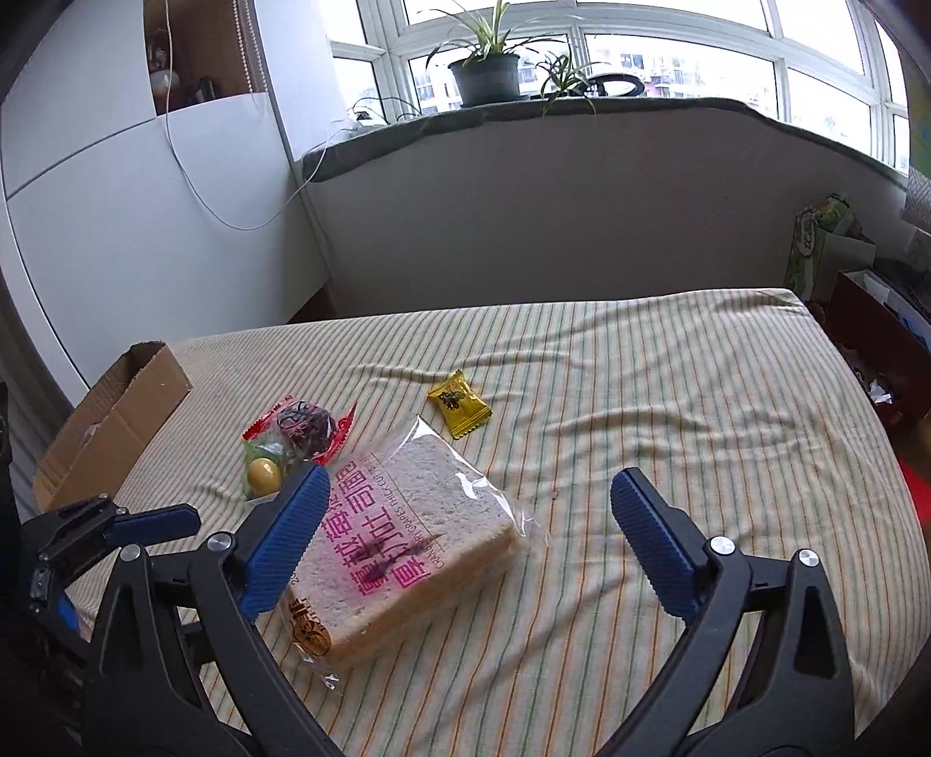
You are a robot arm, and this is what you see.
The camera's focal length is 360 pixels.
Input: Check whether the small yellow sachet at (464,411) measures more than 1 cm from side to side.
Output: yep
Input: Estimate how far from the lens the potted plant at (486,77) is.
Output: Its depth is about 52.8 cm.
